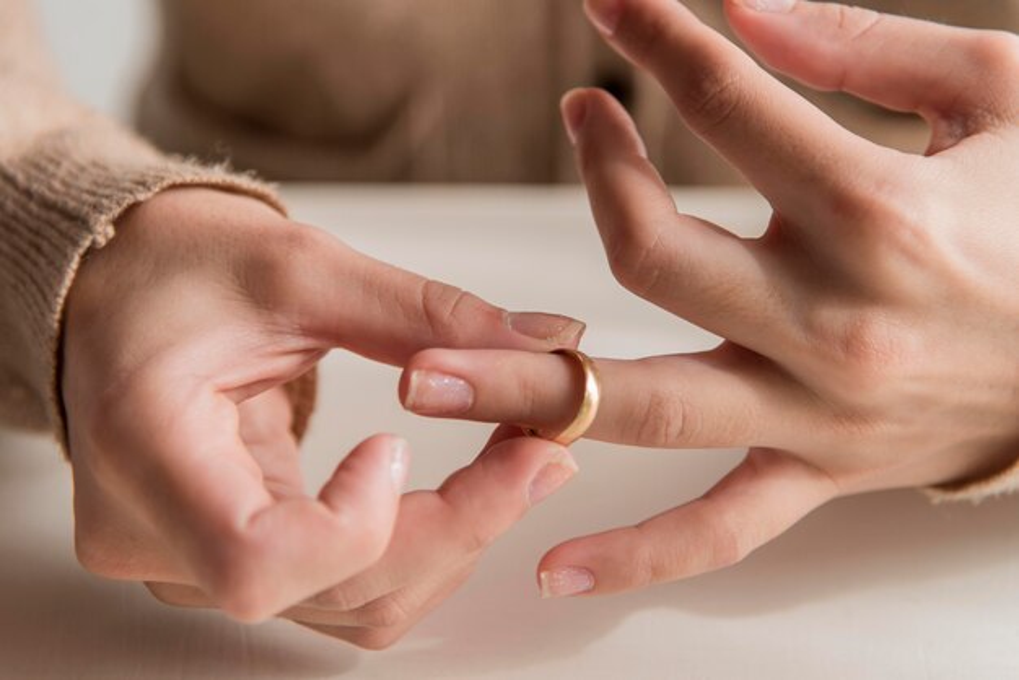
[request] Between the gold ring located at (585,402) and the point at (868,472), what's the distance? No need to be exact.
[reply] 3 in
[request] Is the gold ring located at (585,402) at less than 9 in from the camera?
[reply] No
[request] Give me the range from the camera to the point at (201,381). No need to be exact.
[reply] 16 in
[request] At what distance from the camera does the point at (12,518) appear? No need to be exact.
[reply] 20 in
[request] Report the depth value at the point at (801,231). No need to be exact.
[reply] 17 in
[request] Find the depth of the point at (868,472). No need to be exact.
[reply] 18 in
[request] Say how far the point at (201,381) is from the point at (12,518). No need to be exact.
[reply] 5 in
